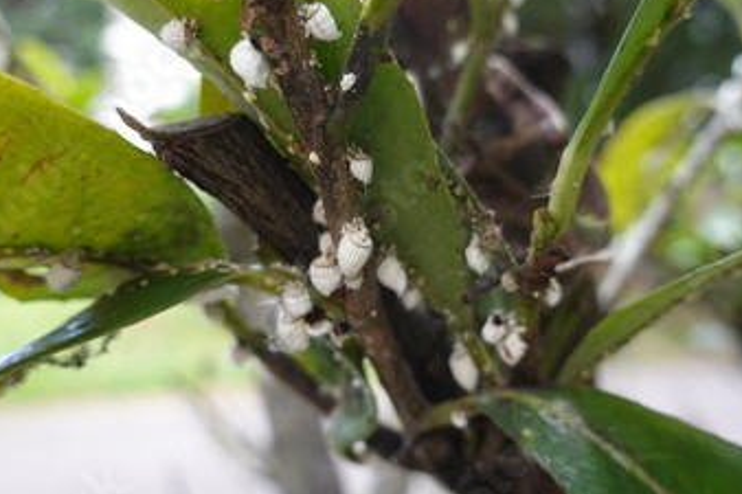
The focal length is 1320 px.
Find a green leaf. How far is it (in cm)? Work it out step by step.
Location: (411, 189)
Edge pixels: (378, 69), (451, 317)
Apparent size = √((451 − 378)² + (317 − 69)²) = 259 px
Real size ≈ 2.4 cm
Depth = focal length × real size / apparent size = 1320 × 2.4 / 259 = 12.2 cm
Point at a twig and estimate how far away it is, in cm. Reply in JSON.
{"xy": [716, 128], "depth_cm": 22.8}
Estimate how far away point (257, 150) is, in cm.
12.0
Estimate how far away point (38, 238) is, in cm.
12.7
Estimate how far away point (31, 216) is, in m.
0.12
